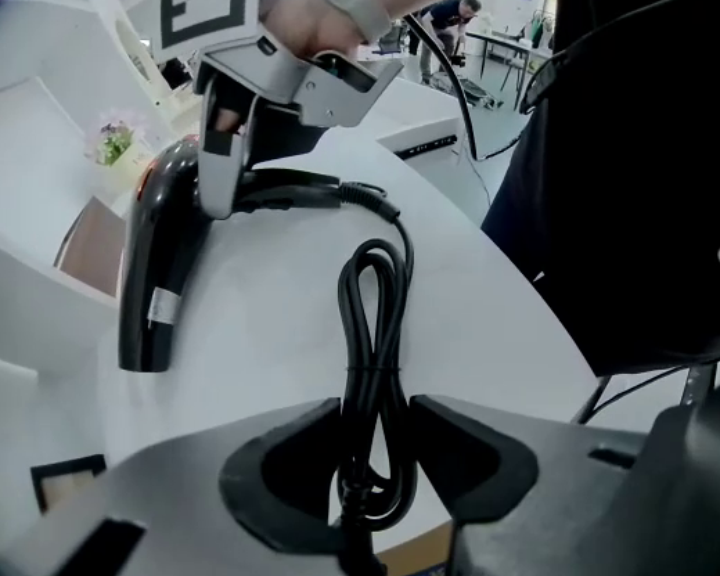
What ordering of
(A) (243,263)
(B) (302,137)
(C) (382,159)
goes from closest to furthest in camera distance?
(B) (302,137), (A) (243,263), (C) (382,159)

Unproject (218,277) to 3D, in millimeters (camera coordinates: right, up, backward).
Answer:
(-136, 11, -182)

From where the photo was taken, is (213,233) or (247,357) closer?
(247,357)

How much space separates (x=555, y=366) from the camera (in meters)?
0.11

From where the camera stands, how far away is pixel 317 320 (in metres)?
0.15

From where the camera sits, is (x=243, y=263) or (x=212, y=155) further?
(x=243, y=263)

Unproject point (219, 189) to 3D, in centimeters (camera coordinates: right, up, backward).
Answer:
(-11.0, 7.7, -14.1)

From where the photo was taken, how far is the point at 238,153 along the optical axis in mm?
122

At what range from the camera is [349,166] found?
0.22 m

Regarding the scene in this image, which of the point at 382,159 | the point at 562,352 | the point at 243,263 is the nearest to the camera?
the point at 562,352

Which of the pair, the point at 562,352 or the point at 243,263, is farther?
the point at 243,263

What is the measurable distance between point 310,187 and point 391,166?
95 mm

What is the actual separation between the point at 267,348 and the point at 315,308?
47 millimetres

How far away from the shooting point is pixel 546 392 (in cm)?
10.5

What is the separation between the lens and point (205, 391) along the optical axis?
140mm

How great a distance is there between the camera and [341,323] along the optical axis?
0.15 meters

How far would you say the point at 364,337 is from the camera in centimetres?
10.7

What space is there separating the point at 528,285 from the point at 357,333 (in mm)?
140

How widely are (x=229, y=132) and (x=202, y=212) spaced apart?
7.6 centimetres

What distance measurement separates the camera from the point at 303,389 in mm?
133

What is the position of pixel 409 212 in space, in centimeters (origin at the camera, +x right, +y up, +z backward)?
(4.4, 6.9, -18.1)

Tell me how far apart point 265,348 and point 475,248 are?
185 mm
